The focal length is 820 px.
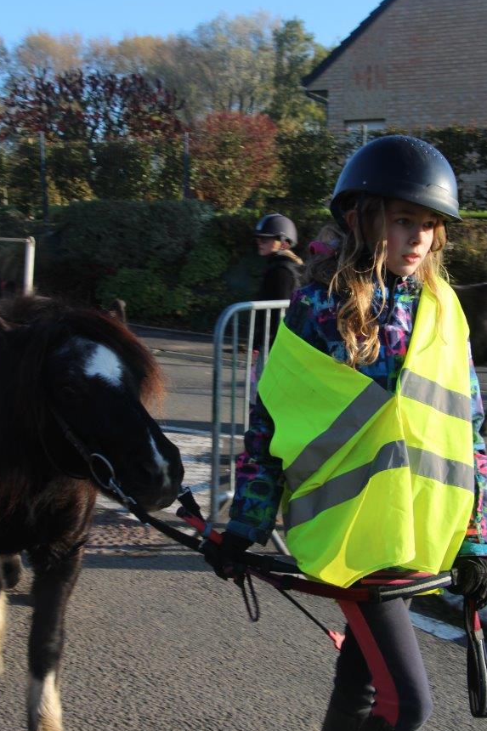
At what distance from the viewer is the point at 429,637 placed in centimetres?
394

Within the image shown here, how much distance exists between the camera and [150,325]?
51.2 feet

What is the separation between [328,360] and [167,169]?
624 inches

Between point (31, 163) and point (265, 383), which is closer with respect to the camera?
point (265, 383)

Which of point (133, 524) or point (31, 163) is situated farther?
point (31, 163)

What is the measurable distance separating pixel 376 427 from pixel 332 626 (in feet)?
7.32

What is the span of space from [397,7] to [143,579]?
77.3 ft

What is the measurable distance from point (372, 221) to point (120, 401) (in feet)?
3.15

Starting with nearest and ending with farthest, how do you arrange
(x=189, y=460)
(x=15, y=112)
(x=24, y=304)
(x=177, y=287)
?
(x=24, y=304) → (x=189, y=460) → (x=177, y=287) → (x=15, y=112)

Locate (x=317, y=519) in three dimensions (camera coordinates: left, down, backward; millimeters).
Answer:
(-192, 400, -2122)

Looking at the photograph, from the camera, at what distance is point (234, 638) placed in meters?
3.83

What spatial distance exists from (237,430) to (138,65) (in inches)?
1673

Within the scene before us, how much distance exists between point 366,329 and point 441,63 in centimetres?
2378

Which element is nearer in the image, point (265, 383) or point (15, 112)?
point (265, 383)

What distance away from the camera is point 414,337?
223 centimetres

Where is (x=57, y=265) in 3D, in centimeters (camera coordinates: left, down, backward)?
(379, -203, -1658)

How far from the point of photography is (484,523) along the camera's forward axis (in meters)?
2.28

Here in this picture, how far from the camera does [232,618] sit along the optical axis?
13.3ft

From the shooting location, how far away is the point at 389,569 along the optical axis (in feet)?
7.10

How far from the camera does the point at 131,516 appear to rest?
5.49m

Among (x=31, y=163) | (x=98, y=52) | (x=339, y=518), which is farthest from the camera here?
(x=98, y=52)

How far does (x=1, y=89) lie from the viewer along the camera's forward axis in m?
34.5

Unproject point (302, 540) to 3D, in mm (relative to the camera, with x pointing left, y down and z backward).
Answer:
(-153, 456, -2138)
